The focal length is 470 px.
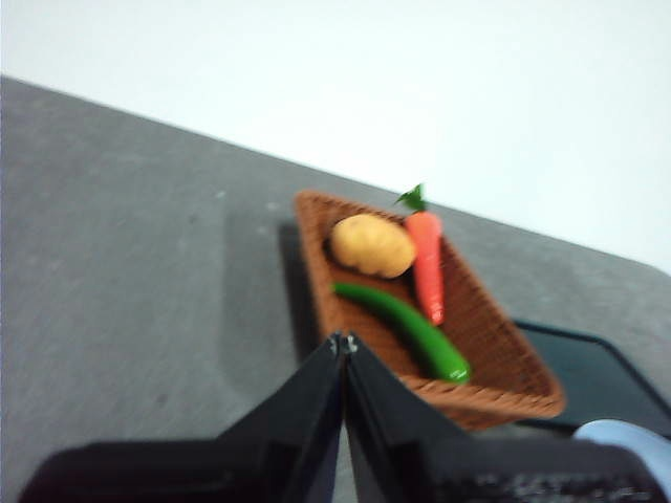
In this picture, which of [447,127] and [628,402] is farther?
[447,127]

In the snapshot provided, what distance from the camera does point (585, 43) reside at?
2.608 ft

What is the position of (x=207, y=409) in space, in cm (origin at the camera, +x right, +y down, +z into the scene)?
(-8.8, 10.2, 31.0)

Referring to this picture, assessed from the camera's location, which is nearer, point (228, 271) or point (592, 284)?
point (228, 271)

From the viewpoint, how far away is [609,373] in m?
0.56

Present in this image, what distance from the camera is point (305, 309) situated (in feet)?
1.46

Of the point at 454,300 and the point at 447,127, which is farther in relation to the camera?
the point at 447,127

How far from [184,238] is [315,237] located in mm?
135

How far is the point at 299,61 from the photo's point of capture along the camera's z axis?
2.348 feet

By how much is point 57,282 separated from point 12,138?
255mm

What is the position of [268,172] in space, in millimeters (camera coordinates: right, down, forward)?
(-111, -119, 710)

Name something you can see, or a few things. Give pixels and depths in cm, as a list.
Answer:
- brown wicker basket (503, 362): 41.6 cm
- dark green pepper (404, 326): 43.2 cm
- yellow-orange fruit (372, 244): 49.0 cm

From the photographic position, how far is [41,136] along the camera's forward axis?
1.771ft

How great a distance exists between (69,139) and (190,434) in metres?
0.43

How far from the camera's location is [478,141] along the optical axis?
84.8 cm

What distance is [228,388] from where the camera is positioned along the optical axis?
331 millimetres

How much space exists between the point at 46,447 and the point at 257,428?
23.2cm

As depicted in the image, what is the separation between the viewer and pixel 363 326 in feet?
1.44
